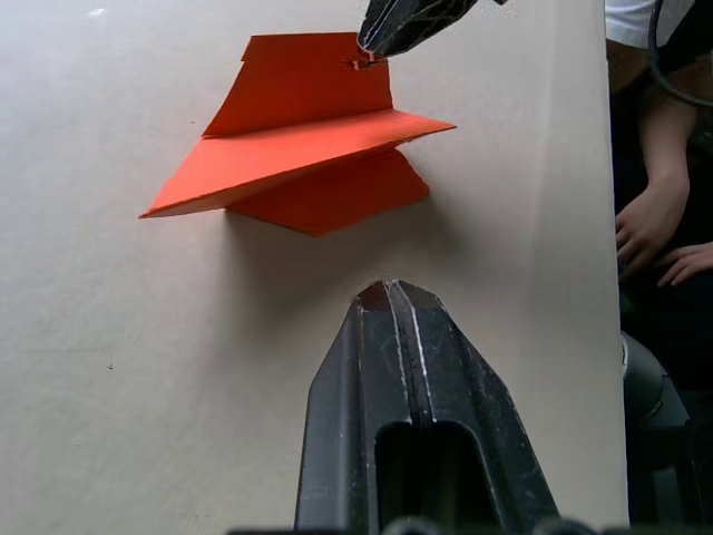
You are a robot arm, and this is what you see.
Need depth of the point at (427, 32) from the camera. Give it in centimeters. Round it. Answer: The camera is 16cm from the point at (427, 32).
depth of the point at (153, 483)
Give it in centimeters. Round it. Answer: 12cm.
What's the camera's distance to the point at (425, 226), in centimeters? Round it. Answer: The camera is 20cm from the point at (425, 226).
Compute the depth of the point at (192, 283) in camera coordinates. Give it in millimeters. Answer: Around 155mm.
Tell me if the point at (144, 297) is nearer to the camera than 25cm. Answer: Yes.
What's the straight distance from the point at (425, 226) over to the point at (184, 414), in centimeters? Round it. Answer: Close to 13cm.
